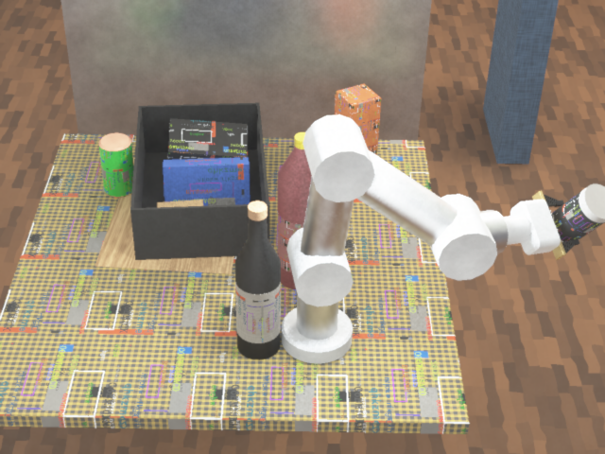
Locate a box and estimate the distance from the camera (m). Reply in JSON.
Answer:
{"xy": [207, 181], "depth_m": 2.114}

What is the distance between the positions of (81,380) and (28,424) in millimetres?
112

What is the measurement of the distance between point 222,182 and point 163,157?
24.0cm

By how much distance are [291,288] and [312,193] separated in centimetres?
35.9

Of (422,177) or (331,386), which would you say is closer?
(331,386)

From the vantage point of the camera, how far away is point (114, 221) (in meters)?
2.113

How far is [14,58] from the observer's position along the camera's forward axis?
13.504 feet

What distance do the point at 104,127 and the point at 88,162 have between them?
30.7 centimetres

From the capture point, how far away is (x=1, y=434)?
8.444 ft

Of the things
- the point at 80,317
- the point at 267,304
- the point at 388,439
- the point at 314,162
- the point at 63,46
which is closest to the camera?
the point at 314,162

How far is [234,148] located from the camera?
7.045 ft

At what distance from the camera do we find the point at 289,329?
1818 mm

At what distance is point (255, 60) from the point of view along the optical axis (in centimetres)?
245.8

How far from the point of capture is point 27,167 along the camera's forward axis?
3.506 meters

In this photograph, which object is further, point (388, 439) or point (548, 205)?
point (388, 439)

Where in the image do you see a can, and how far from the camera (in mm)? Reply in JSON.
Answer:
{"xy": [116, 165], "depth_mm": 2126}

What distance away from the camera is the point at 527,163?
357.3 cm

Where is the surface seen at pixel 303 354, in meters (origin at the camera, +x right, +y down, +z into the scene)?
(0.002, 0.218, 1.788)

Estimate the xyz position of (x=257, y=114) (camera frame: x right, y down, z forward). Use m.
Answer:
(-0.097, -0.241, 2.242)
